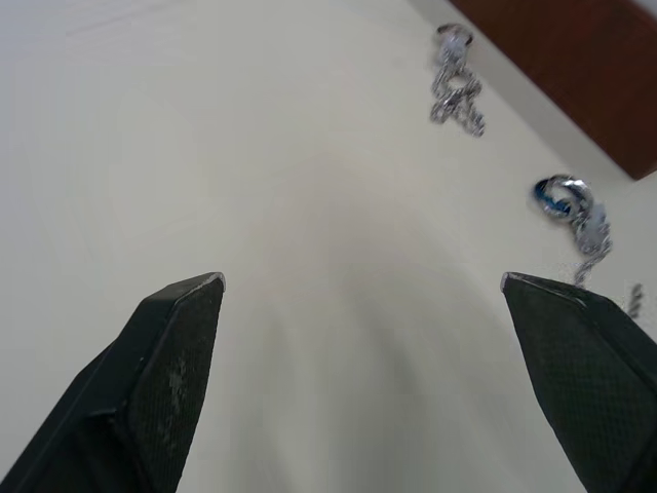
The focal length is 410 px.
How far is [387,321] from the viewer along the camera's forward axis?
0.486ft

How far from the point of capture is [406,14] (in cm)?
22.4

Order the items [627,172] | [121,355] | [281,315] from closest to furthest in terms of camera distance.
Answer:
[121,355] < [281,315] < [627,172]

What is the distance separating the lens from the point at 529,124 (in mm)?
189

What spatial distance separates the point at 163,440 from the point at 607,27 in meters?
0.20

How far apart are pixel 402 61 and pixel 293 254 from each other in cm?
12.2

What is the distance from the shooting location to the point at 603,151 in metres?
0.18

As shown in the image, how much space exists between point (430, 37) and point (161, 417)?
221mm

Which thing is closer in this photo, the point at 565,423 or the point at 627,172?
the point at 565,423

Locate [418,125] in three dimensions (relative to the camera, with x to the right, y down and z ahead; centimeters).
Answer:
(4.2, -5.6, 19.0)

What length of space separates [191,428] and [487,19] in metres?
0.23

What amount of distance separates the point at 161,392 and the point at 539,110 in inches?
7.90

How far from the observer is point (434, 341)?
0.14 meters

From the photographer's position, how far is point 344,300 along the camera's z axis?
15.2cm

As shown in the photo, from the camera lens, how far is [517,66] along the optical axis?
7.91 inches

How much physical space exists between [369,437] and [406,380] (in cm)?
2.2

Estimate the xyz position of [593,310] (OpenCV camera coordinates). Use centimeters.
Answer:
(4.6, 1.1, 7.0)

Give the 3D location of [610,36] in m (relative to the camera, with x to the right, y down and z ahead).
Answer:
(0.109, -0.081, 0.156)

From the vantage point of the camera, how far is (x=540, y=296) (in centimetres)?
8.3

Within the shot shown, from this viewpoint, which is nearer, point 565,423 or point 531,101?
point 565,423

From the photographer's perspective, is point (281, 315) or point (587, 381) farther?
point (281, 315)

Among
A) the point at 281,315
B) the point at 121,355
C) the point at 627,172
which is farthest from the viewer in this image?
the point at 627,172

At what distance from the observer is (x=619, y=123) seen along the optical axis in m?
0.17
